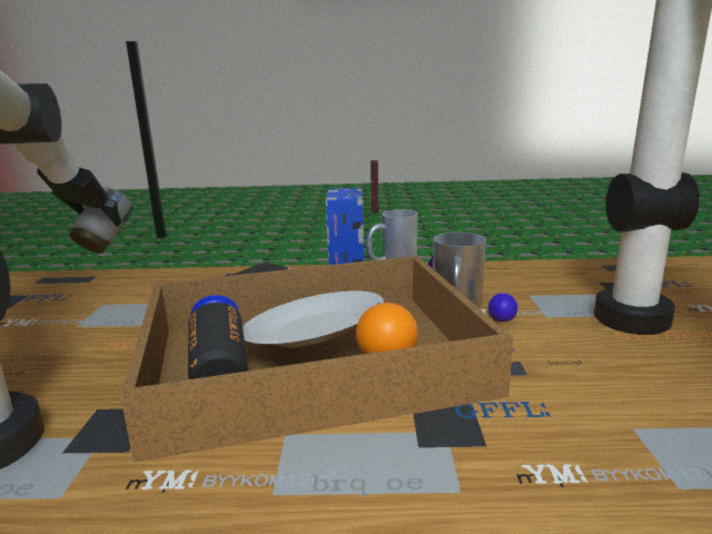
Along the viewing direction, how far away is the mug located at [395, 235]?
96.5 centimeters.
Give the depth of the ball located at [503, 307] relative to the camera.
76.6 centimeters.
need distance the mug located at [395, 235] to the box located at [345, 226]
10.7 centimeters.
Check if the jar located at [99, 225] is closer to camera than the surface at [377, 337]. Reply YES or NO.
NO.
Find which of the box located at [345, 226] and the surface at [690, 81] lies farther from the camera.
The box located at [345, 226].
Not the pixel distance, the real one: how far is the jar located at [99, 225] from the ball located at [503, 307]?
71.0 centimeters.
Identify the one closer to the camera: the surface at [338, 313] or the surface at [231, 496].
The surface at [231, 496].
